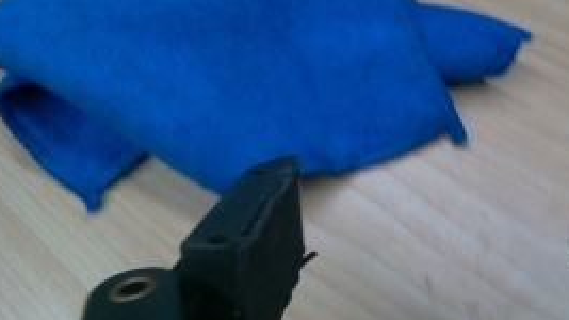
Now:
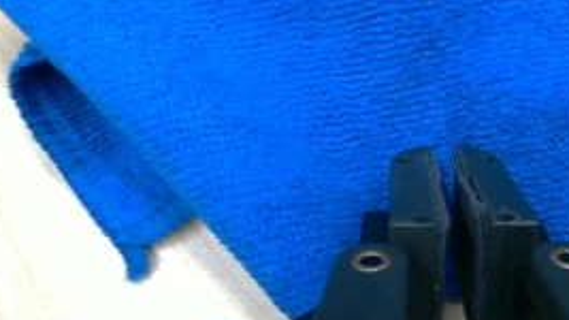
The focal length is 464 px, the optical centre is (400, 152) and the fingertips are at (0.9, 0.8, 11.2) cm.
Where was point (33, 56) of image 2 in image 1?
[13, 81]
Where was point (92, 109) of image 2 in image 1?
[58, 109]
